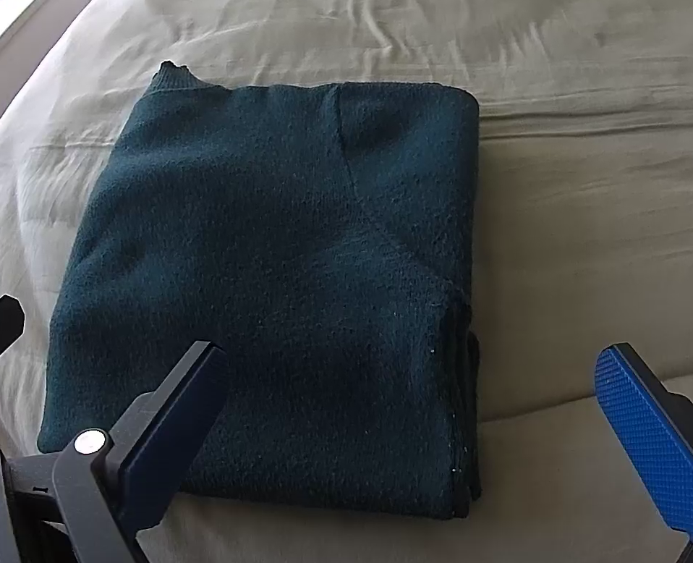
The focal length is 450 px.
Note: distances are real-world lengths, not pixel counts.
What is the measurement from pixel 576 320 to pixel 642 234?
0.07 m

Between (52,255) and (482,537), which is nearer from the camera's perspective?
(482,537)

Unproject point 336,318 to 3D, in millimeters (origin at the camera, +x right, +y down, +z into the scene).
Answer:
(-4, 16, 194)

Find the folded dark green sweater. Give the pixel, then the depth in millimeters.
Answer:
(280, 274), 209 millimeters

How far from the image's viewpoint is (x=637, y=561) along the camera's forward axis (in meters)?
0.14

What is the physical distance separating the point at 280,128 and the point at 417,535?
0.769 feet

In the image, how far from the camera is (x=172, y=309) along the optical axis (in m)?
0.20

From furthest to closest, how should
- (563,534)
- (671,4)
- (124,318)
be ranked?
(671,4), (124,318), (563,534)

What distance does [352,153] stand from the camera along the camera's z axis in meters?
0.24

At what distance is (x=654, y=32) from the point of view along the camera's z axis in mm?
301

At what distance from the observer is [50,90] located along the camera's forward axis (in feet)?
1.57

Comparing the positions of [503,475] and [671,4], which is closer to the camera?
[503,475]

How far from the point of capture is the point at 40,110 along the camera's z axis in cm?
46.3

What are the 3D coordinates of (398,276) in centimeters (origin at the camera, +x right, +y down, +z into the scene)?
(2.3, -0.2, 19.6)

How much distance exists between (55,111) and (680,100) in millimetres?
662

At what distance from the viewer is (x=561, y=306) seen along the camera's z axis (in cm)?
20.2

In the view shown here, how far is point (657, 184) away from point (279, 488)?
0.850ft

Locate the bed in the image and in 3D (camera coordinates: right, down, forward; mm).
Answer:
(642, 115), at (205, -112, 248)

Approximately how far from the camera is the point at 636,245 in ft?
0.67
